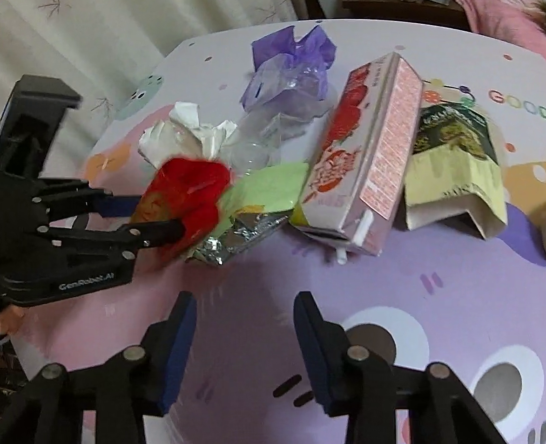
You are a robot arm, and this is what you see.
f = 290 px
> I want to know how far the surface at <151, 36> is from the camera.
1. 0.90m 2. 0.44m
2
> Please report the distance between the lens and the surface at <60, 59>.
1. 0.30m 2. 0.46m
1
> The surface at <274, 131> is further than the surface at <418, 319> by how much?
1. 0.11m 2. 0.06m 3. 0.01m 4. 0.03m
2
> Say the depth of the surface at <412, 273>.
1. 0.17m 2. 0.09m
1
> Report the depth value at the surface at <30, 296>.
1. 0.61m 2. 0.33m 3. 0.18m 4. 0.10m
4
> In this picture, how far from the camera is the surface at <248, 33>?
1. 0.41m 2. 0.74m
1
